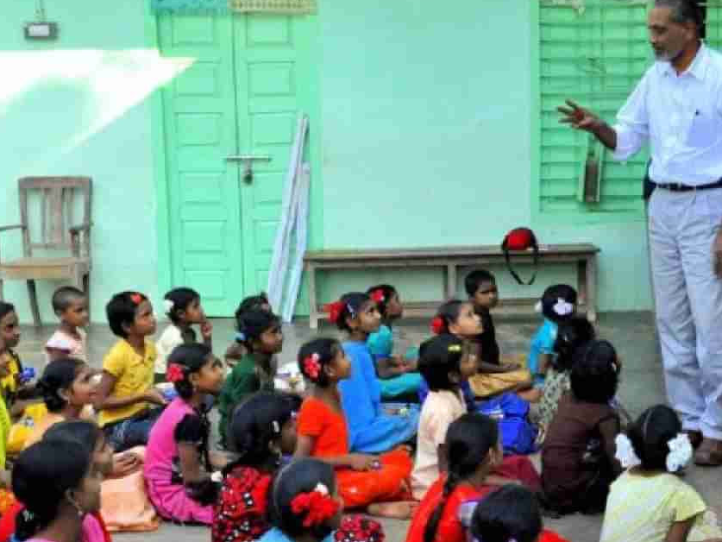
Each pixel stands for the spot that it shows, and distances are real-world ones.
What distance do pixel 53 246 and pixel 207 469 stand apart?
4.12 m

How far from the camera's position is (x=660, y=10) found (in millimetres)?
4954

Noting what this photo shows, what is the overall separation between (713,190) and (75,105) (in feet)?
17.4

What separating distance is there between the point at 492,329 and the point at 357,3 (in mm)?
3124

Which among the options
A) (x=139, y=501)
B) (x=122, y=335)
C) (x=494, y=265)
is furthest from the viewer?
(x=494, y=265)

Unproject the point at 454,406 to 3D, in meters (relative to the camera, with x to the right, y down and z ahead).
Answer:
(0.38, 0.54, 4.70)

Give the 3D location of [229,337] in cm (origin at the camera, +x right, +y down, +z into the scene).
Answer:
(-93, 46, 828)

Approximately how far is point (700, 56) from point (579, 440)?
1772 mm

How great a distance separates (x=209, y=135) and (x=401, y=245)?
1.65 m

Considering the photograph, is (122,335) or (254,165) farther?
(254,165)

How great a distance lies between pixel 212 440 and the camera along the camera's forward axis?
5.95 meters

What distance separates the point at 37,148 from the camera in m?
8.82

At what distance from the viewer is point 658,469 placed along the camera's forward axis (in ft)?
12.6

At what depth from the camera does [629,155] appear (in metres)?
5.56

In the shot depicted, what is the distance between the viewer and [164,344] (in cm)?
630

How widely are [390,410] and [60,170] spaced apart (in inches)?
160

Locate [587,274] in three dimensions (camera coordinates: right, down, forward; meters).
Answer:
(1.65, 0.03, 8.49)

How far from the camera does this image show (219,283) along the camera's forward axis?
29.2ft

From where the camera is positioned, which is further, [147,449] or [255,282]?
[255,282]

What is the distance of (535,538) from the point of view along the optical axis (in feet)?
10.1

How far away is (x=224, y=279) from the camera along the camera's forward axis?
888cm

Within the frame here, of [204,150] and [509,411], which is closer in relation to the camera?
[509,411]

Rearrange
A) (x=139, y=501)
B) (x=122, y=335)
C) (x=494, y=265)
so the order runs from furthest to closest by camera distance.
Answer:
(x=494, y=265)
(x=122, y=335)
(x=139, y=501)
